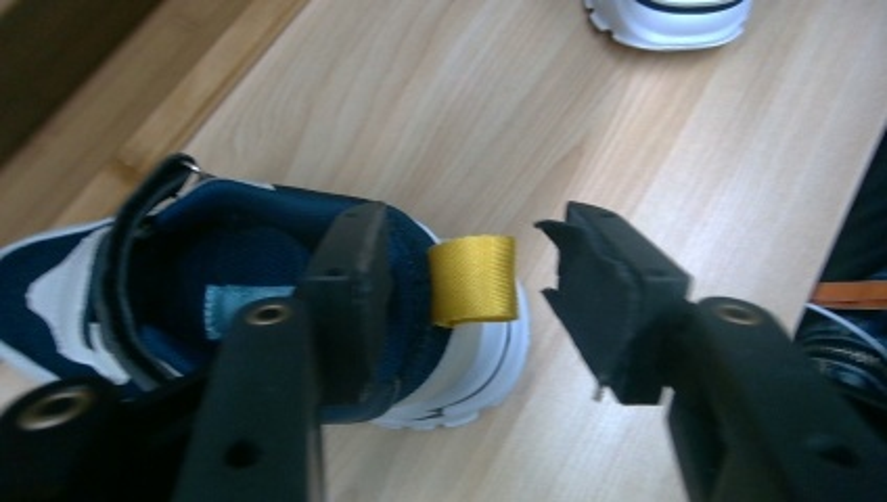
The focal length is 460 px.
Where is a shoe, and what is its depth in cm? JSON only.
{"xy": [653, 26], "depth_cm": 22.1}
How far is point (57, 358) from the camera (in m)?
0.168
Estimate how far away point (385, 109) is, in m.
0.245
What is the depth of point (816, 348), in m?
0.221
